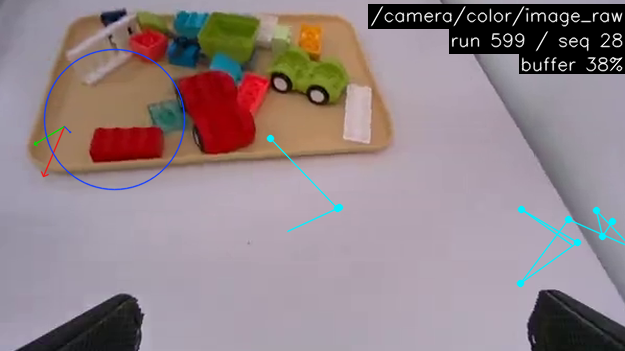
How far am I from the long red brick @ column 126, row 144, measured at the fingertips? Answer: Roughly 37.2 cm
